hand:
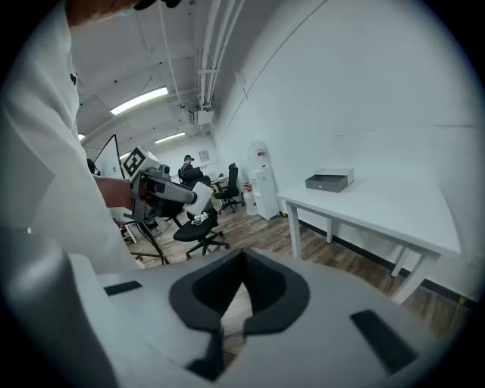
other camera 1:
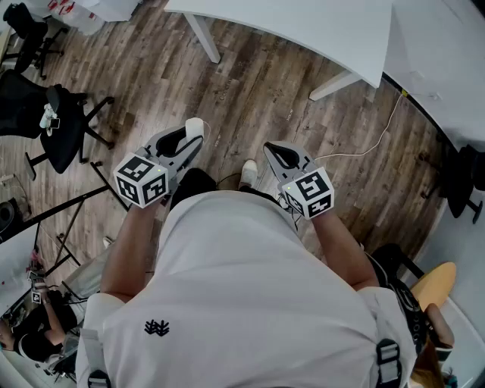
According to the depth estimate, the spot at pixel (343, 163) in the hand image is 0.69 metres from the camera.
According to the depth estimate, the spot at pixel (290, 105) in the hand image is 0.92 metres from the camera.
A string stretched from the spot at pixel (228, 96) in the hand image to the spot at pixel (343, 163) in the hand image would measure 2.50 metres.
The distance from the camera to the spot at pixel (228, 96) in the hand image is 2.01 metres.
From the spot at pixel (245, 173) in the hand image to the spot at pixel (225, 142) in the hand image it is 1.41 metres.
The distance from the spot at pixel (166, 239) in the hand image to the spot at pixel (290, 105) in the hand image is 3.08 metres.
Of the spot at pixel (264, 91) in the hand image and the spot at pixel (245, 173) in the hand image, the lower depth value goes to the spot at pixel (264, 91) in the hand image.
